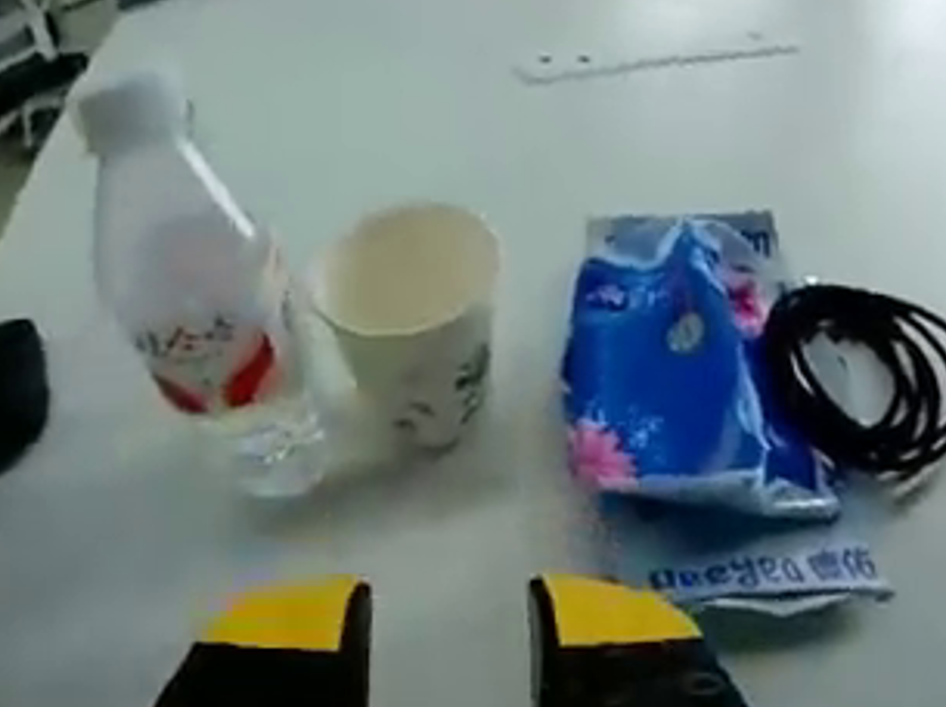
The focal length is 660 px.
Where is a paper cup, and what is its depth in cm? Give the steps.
Pixel: (407, 283)
Edges: (404, 209), (404, 438)
Size in pixels = 438 - 209 = 229 px
Actual size ~ 8.9 cm
Depth = focal length * actual size / size in pixels = 660 * 8.9 / 229 = 25.7 cm
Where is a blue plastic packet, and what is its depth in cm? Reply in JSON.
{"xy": [674, 293], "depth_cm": 27.0}
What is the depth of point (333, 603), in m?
0.098
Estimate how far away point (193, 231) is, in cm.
17.2
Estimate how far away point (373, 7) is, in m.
0.711
